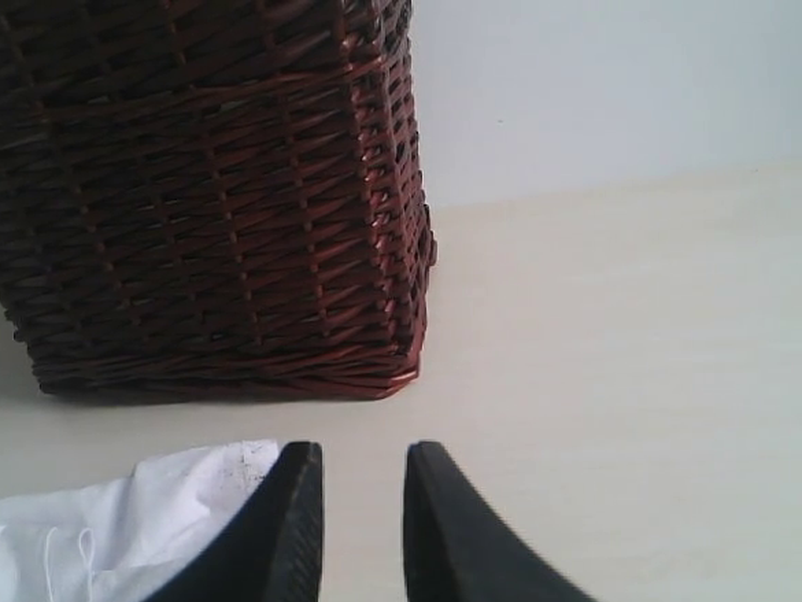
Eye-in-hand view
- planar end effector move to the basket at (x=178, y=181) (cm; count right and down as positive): [-9.6, -0.8]
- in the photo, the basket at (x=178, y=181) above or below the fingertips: above
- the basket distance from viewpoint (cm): 36.3
